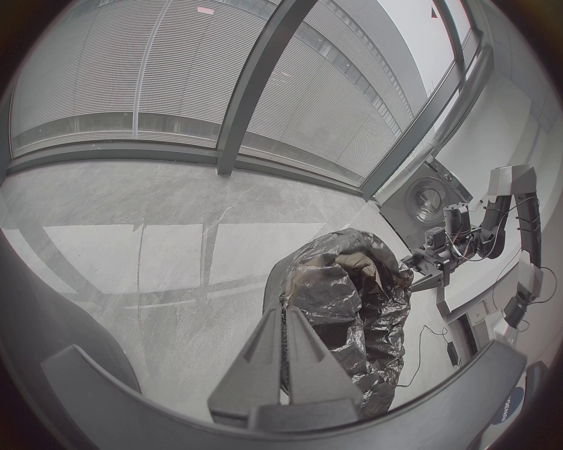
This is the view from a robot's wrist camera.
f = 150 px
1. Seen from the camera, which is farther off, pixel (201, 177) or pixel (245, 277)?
Pixel (201, 177).
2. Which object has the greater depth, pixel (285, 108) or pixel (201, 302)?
Pixel (285, 108).
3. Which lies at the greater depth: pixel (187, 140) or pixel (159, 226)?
Pixel (187, 140).
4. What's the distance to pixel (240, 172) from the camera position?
74.4 centimeters.
